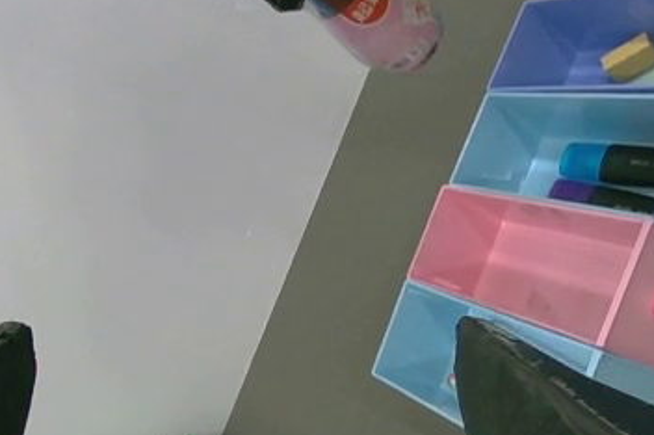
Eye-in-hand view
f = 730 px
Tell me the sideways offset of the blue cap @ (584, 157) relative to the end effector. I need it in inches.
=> 9.3 in right.
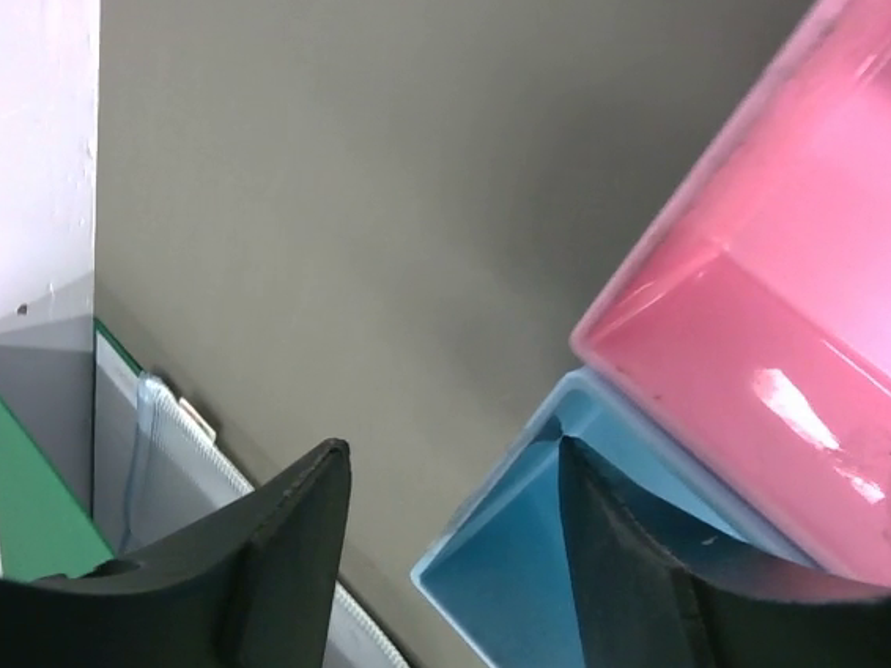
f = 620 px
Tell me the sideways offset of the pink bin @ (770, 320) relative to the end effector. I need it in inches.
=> 2.7 in right.
